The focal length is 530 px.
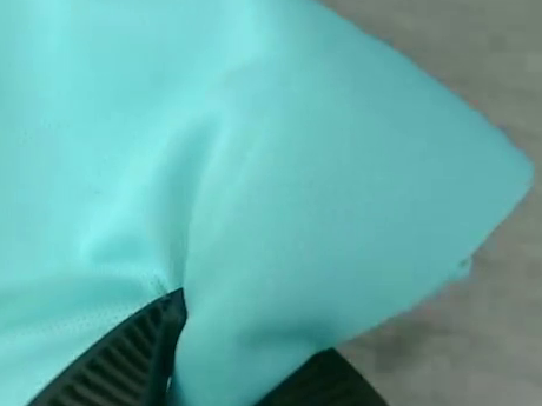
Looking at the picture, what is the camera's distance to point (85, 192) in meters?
0.150

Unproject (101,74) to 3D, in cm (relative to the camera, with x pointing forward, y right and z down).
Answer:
(14.1, -4.5, -3.4)

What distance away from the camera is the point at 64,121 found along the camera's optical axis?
0.147 metres

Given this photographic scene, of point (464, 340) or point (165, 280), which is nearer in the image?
point (165, 280)

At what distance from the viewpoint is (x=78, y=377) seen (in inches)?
3.77

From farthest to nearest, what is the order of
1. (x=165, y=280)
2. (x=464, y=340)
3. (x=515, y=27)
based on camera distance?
(x=464, y=340) → (x=515, y=27) → (x=165, y=280)

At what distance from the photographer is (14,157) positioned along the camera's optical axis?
0.487 feet

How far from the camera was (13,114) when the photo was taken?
0.147 metres

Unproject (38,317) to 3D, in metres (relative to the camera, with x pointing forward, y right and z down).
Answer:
(0.153, -0.068, 0.034)

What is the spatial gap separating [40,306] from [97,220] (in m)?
0.032

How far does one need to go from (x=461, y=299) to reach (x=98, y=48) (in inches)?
5.50

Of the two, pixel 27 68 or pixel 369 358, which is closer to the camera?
pixel 27 68

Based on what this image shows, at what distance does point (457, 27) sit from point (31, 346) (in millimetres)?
159

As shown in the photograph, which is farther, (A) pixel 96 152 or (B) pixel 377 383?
(B) pixel 377 383

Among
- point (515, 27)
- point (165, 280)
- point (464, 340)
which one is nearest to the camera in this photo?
point (165, 280)

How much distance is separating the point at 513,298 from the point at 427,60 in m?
0.086

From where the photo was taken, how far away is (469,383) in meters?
0.190

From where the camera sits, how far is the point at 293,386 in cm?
10.0

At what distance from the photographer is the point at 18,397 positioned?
15.4 cm

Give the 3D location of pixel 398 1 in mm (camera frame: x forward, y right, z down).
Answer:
(162, 38, -60)

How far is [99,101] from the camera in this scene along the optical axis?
14.3cm

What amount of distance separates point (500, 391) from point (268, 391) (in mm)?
123
